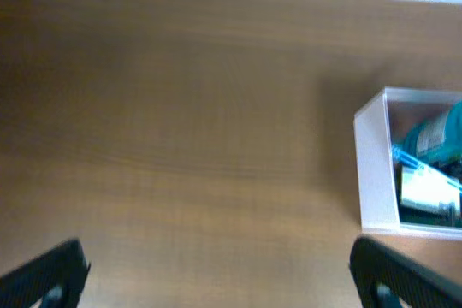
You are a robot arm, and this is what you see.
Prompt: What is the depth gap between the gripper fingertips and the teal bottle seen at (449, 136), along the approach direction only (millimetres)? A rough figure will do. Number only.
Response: 267

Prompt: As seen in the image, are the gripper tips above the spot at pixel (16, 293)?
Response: yes

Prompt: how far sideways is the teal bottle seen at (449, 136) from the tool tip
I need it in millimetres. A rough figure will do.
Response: 300 to the right

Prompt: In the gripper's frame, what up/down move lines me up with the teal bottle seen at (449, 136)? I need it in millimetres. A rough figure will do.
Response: 66 down

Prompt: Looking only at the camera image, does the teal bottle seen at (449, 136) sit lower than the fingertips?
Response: no

